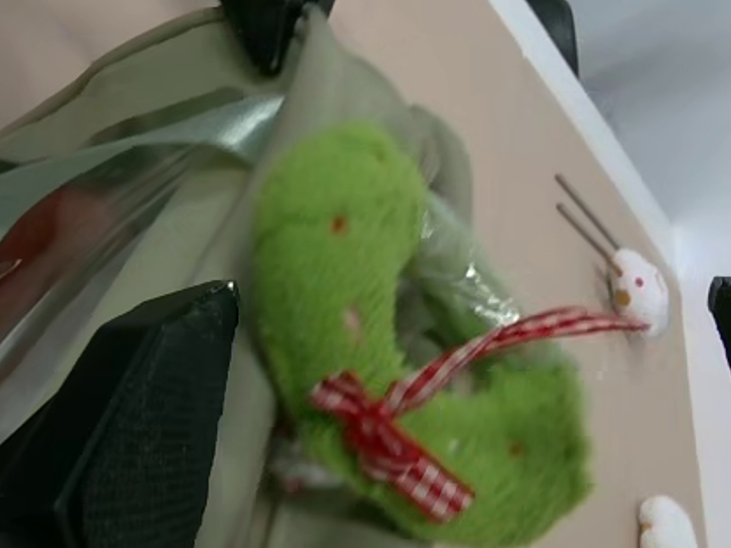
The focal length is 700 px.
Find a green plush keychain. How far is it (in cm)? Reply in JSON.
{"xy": [475, 468], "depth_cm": 11.5}
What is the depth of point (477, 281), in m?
0.14
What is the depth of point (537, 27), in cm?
82.7
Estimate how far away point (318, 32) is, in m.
0.15
